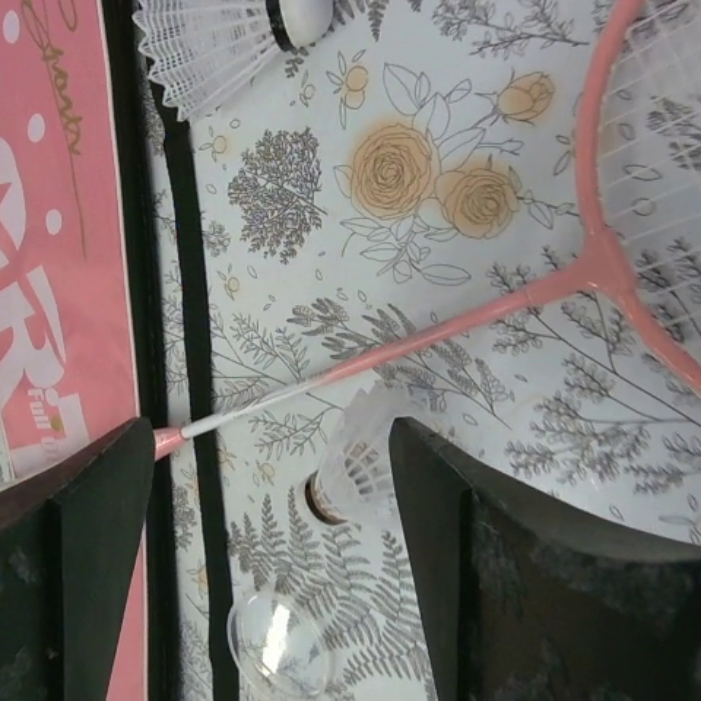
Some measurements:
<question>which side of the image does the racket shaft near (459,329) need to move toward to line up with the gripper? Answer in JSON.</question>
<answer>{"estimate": "left"}</answer>
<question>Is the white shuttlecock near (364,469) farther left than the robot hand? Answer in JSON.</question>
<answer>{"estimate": false}</answer>
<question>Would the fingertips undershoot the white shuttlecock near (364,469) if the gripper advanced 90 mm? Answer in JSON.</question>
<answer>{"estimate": false}</answer>
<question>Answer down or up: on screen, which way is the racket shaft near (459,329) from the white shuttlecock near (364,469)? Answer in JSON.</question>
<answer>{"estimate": "up"}</answer>
